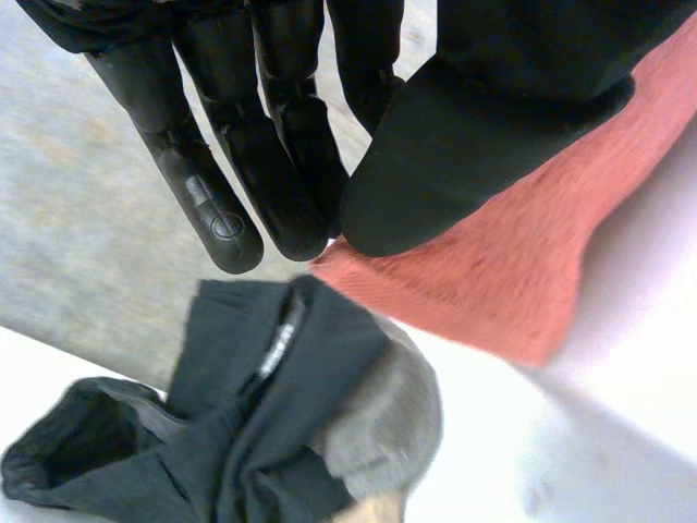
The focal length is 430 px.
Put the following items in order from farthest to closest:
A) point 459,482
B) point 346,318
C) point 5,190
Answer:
point 5,190 > point 346,318 > point 459,482

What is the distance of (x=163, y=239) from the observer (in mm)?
699

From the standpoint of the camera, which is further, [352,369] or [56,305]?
[56,305]

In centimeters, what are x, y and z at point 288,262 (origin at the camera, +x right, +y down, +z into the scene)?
(-11.2, -0.6, 78.1)

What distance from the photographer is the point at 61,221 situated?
64.6cm

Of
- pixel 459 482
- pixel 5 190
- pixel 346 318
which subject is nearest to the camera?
pixel 459 482

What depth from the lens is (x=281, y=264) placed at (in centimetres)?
77.8

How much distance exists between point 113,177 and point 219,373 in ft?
1.389

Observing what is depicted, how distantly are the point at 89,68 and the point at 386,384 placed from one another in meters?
0.617

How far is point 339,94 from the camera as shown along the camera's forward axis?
2.474ft

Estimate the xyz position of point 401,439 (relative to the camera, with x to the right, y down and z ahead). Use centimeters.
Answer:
(4.0, 13.6, 33.3)

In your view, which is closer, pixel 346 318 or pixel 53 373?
pixel 346 318

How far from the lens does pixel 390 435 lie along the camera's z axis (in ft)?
1.091

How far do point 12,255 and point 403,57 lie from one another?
72.5 centimetres

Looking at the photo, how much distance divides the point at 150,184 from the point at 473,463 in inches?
23.90

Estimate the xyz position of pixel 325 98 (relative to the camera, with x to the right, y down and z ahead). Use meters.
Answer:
(-0.043, -0.292, 0.748)

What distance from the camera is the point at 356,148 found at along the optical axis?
0.786 metres

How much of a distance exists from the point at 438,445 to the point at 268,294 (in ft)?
0.685

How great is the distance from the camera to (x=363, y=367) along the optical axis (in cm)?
36.1

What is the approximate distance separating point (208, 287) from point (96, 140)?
0.350m

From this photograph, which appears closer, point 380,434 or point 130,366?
point 380,434

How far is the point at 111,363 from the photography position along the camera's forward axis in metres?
0.714

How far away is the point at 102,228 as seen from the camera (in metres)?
0.666
